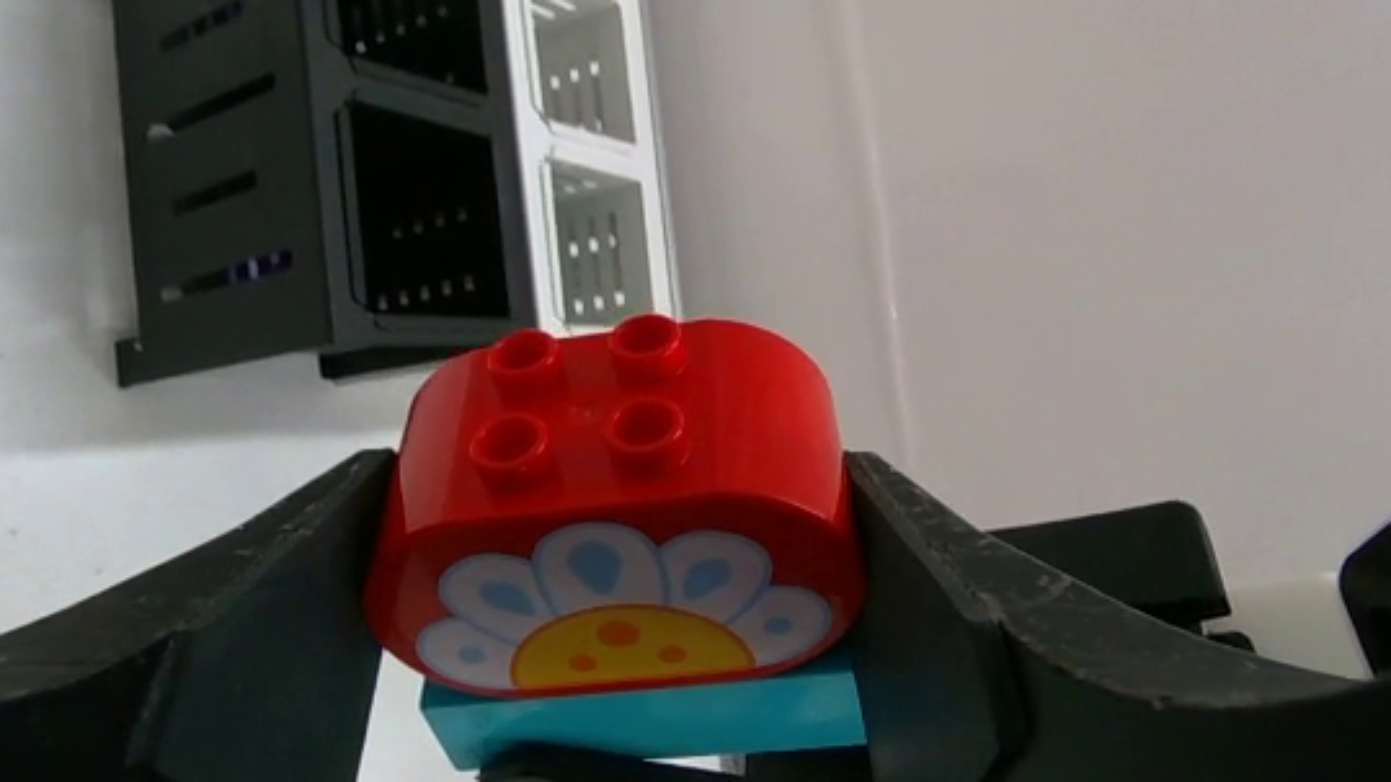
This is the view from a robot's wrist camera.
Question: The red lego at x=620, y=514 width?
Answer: about 55 mm

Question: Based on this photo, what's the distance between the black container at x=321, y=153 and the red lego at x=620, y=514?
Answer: about 263 mm

